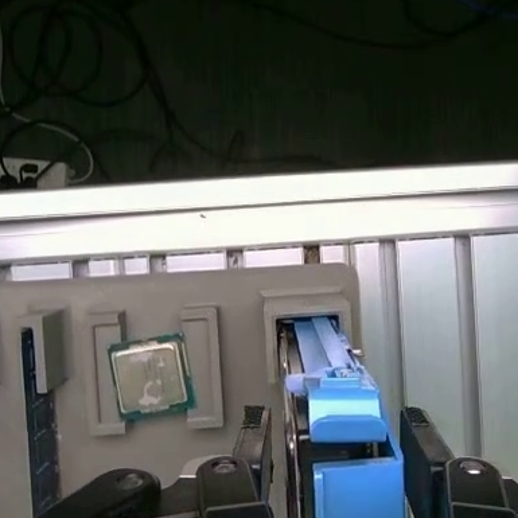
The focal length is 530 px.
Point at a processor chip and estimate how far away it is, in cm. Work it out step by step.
Pixel: (148, 367)
Opposite edges: (145, 339), (158, 413)
Size in pixels = √((158 − 145)² + (413 − 339)²) = 75 px
Actual size ≈ 3.7 cm
Distance from the camera = focal length × actual size ÷ size in pixels = 530 × 3.7 ÷ 75 = 26.1 cm
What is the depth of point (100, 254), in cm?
27.4
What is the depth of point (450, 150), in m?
1.14
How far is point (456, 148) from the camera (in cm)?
114.1
